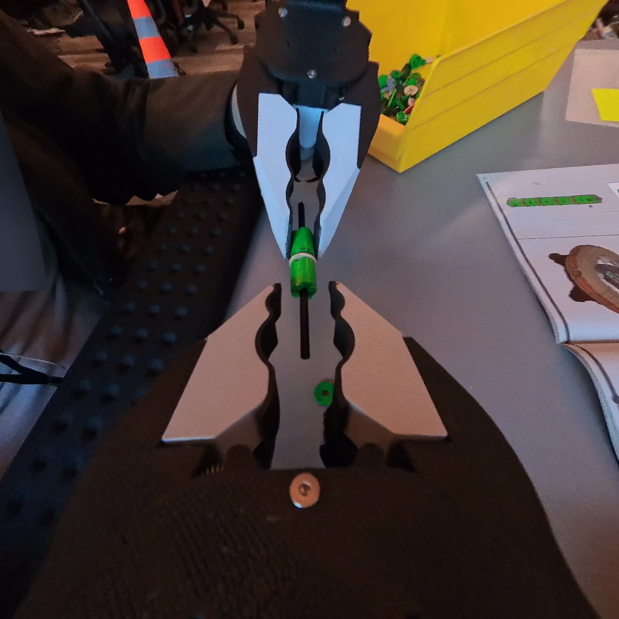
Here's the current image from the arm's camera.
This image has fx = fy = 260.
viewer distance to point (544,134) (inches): 12.0
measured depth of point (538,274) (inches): 8.4
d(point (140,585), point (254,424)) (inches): 1.3
